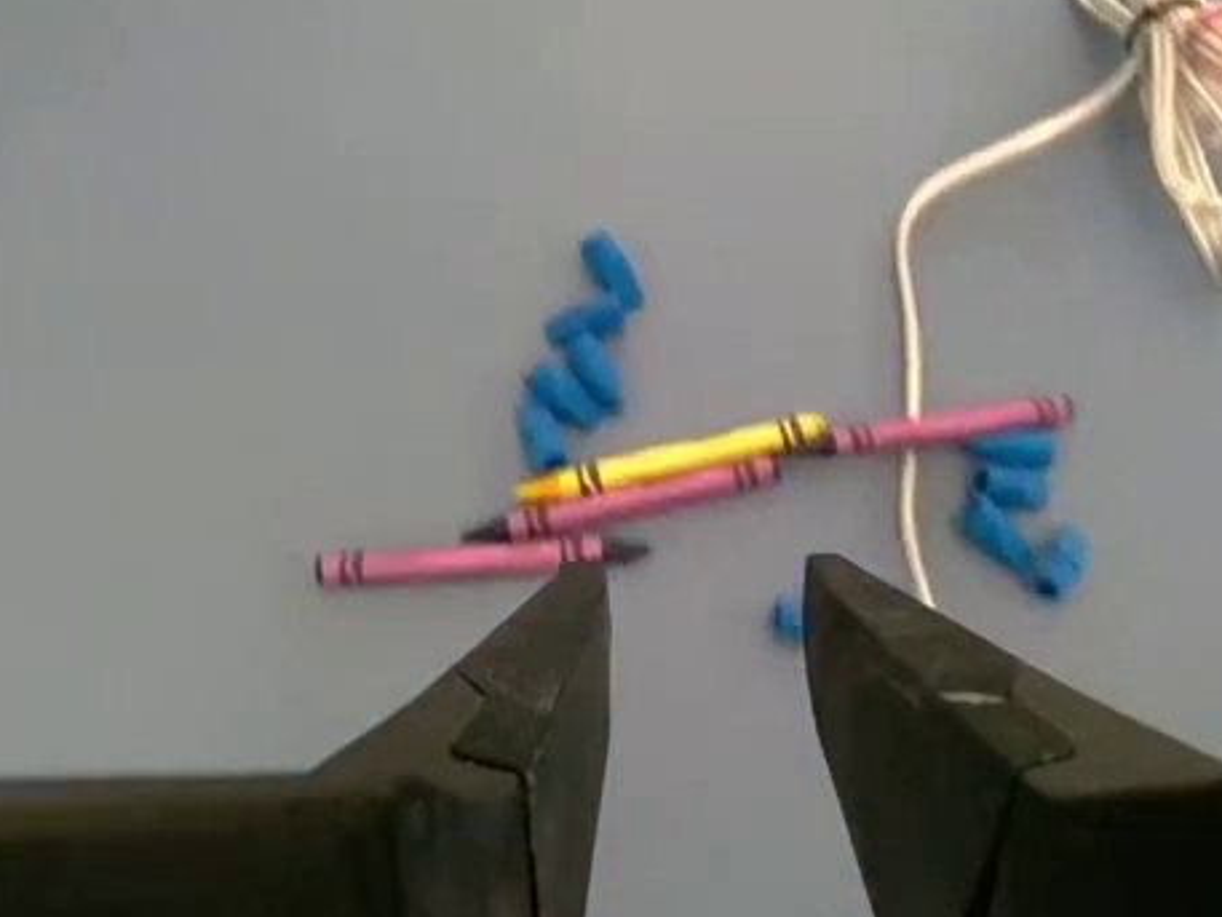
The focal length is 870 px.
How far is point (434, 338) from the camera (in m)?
0.268
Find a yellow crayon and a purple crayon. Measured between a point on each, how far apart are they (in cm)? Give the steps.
Yellow crayon: at (792, 434), depth ≈ 25.3 cm
Purple crayon: at (536, 519), depth ≈ 24.4 cm
Difference across the image ≈ 7.8 cm
Depth difference = 25.3 − 24.4 = 0.9 cm
Straight-line distance = √(difference across the image² + depth difference²) = √(7.8² + 0.9²) = 7.9 cm
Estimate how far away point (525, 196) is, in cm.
28.4
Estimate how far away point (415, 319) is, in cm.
27.0
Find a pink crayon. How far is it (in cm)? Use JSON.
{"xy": [953, 426], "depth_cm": 25.0}
